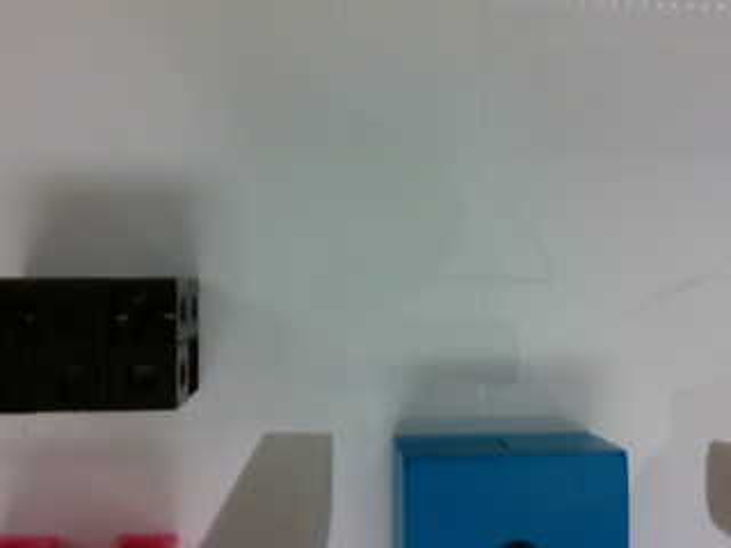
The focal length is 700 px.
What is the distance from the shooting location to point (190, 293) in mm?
223

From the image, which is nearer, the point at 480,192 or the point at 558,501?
the point at 558,501

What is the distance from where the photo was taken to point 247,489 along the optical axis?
0.115 m

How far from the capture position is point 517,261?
0.246 meters

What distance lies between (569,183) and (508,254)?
0.109 ft

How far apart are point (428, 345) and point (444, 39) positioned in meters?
0.107

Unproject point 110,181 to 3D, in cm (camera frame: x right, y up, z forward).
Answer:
(-8.6, 3.0, 23.6)

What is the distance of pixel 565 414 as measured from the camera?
0.246 meters

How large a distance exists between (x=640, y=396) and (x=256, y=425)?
0.134m

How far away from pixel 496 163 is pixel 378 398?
9.2 cm

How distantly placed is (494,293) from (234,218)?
0.094 meters

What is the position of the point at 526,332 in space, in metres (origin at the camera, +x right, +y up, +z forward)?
(0.056, -0.021, 0.246)

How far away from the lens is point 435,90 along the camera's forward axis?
24.4 cm

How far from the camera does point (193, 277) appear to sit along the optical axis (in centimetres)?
23.7

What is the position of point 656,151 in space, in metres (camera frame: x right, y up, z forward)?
(0.102, 0.043, 0.250)

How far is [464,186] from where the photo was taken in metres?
0.245

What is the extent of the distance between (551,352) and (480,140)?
7.8 centimetres

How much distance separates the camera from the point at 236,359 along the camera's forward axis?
0.238 meters

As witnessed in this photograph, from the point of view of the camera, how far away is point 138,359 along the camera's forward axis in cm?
20.2

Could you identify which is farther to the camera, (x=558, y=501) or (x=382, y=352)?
(x=382, y=352)
